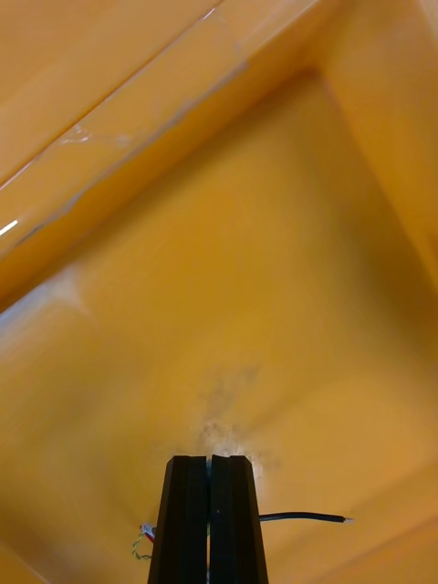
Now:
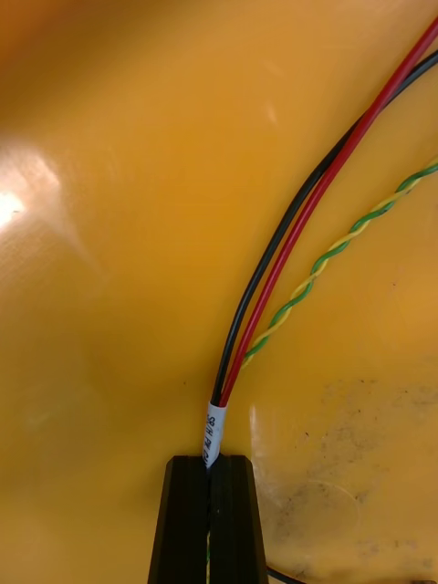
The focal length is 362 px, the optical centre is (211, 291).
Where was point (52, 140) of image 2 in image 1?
[78, 280]
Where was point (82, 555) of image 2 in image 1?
[96, 482]
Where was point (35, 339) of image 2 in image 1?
[71, 361]
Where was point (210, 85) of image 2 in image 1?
[137, 257]
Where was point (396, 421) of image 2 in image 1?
[241, 387]
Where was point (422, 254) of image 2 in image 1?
[232, 311]
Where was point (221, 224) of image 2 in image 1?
[148, 306]
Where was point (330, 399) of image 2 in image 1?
[208, 378]
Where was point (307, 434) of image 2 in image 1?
[201, 397]
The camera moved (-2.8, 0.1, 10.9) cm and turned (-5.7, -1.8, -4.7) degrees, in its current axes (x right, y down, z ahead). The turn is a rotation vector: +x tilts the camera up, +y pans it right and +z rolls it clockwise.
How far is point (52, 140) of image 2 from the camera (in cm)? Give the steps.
Same point in image 1: (78, 280)
Lens distortion: small
Corrected for the turn = (78, 280) rotated by (5.7, 1.8, 4.7) degrees = (92, 234)
Shift in y = 234 - 140 = 94 px
Pixels from centre = 234 - 291 = -57 px
Depth = (focal length * move down - pixels from centre * move ahead) / shift = (362 * 0.1 - (-57) * 10.9) / 94 = (36.2 - (-621.3)) / 94 = 657.5 / 94 = 7.0 cm
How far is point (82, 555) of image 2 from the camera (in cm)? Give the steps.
Same point in image 1: (96, 482)
Lens distortion: small
Corrected for the turn = (96, 482) rotated by (5.7, 1.8, 4.7) degrees = (100, 428)
Shift in y = 428 - 555 = -127 px
Pixels from centre = 428 - 291 = 137 px
Depth = (focal length * move down - pixels from centre * move ahead) / shift = (362 * 0.1 - 137 * 10.9) / (-127) = (36.2 - 1493.3) / (-127) = -1457.1 / (-127) = 11.5 cm
